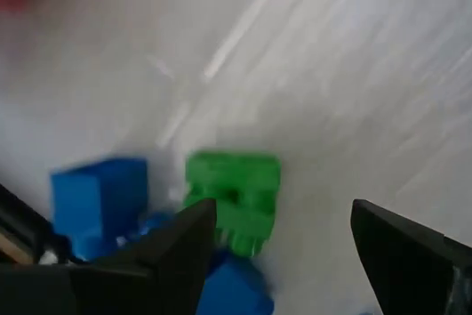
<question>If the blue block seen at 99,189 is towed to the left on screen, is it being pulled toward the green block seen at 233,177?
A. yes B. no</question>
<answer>B</answer>
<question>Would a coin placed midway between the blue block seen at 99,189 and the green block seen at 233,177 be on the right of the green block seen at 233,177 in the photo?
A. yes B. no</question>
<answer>B</answer>
